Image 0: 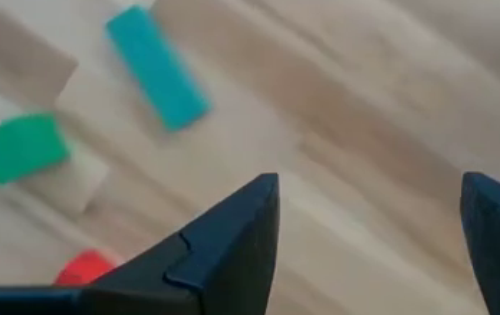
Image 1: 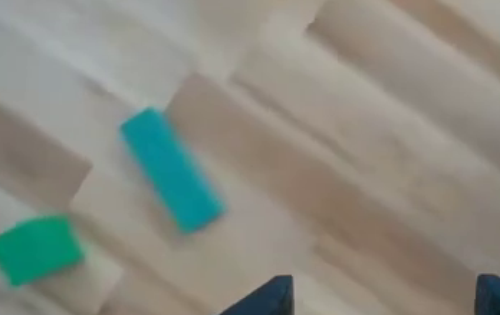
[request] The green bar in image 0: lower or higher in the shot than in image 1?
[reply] higher
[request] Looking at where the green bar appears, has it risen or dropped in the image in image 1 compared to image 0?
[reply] dropped
